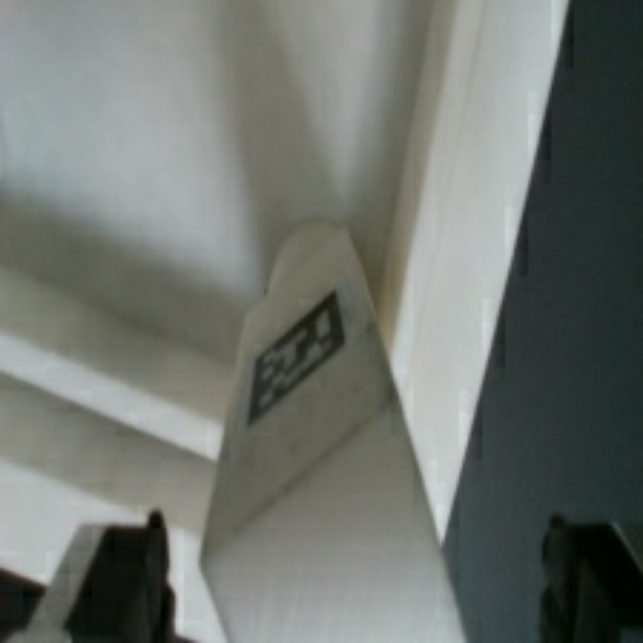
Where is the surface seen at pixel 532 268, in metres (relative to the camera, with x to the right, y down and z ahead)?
(0.070, -0.009, 0.155)

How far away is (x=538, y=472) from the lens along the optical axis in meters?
0.168

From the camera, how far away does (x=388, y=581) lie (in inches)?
2.48

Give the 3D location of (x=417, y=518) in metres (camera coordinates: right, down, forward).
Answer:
(0.012, 0.015, 0.062)

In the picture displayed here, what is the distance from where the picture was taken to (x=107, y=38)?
0.132m

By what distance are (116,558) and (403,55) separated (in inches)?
4.29

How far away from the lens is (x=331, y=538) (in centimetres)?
6.2

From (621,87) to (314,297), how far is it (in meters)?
0.114

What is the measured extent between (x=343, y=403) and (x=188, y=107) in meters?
0.093

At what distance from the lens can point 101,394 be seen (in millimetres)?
120

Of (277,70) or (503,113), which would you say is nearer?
(503,113)

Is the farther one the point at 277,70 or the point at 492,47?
the point at 277,70

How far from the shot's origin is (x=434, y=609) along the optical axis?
0.209 feet

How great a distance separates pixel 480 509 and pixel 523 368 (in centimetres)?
3.3

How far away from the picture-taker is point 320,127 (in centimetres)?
14.0

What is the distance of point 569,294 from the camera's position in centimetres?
15.7

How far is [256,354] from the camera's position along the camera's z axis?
10.1 cm

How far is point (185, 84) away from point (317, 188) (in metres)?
0.043

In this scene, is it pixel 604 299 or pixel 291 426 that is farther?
pixel 604 299

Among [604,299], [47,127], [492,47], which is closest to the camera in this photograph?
[492,47]

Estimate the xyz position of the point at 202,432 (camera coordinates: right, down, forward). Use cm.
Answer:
(-3.4, 1.8, 12.5)

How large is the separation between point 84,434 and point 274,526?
97 millimetres

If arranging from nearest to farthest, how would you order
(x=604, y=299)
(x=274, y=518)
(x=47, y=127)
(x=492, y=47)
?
(x=274, y=518) < (x=492, y=47) < (x=47, y=127) < (x=604, y=299)
